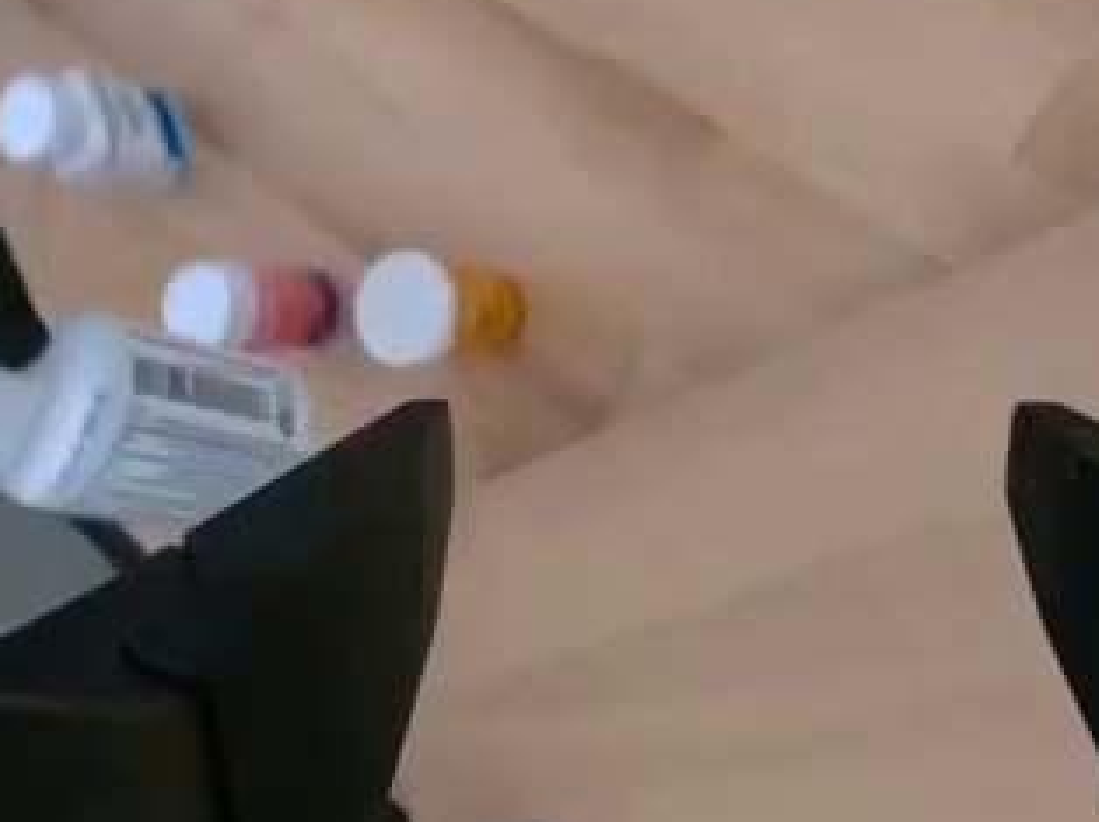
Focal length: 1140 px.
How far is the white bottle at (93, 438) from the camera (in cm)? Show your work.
Physical size ~ 4.8 cm
Edges: (78, 515), (116, 323)
Size in the image = sqrt((116 - 78)**2 + (515 - 323)**2) = 196 px
Depth = focal length * physical size / size in the image = 1140 * 4.8 / 196 = 27.9 cm
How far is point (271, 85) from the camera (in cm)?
56.8
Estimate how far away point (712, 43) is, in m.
0.47
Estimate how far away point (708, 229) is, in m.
0.47
